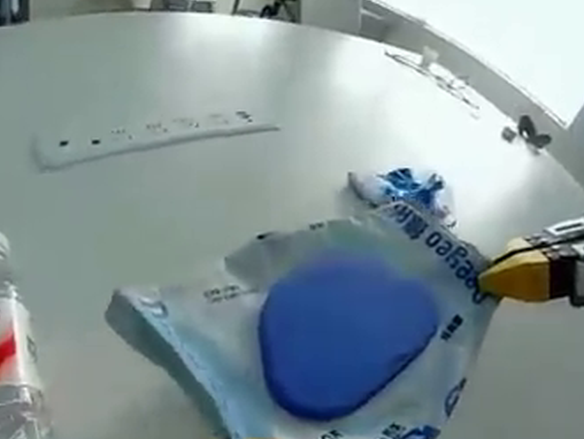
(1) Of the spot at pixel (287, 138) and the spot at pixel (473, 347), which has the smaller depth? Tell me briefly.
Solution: The spot at pixel (473, 347) is the nearer one.
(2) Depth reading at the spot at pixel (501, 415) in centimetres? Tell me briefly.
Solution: The depth is 26.3cm.
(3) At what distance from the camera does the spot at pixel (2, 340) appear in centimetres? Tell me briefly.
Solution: 12.5cm.
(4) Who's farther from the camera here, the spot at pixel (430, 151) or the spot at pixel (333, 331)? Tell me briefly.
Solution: the spot at pixel (430, 151)
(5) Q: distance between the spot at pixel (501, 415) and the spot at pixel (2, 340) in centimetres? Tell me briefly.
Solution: It comes to 37.4cm.
